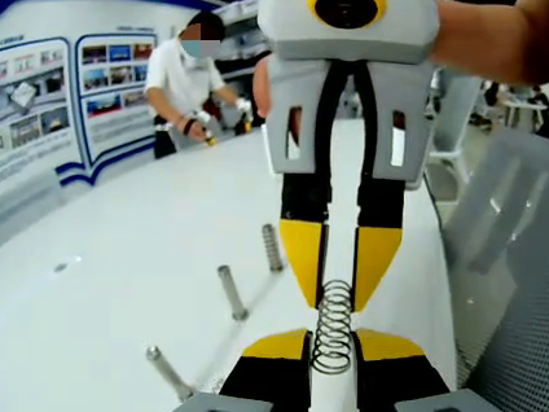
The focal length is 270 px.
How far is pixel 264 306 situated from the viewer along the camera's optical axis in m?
0.263

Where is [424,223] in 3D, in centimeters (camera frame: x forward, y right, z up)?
(34.8, 21.1, -2.6)

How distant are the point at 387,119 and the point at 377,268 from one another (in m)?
0.070

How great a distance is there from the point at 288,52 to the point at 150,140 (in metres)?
2.686

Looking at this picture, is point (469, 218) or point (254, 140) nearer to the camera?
point (469, 218)

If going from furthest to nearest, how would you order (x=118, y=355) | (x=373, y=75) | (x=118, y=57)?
(x=118, y=57) > (x=118, y=355) > (x=373, y=75)

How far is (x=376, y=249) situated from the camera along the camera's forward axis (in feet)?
0.382

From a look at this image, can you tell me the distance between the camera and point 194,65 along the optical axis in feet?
4.461

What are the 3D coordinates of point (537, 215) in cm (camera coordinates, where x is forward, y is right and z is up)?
(14.6, 21.1, -0.9)

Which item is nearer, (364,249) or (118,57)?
(364,249)

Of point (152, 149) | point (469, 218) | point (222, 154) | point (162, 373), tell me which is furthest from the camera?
point (152, 149)

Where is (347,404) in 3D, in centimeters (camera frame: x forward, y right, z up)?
(14.9, 4.3, -13.8)

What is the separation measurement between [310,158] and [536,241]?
192 millimetres

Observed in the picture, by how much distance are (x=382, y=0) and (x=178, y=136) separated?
1529 mm

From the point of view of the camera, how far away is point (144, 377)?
19.1cm

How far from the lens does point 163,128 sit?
1.481 meters

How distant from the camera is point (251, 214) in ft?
1.579

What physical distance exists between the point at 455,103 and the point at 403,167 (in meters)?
1.280

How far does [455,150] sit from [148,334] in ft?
3.620

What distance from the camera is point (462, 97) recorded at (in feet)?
3.028

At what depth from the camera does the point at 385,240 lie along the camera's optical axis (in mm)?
115

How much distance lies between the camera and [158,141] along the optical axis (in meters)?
1.530
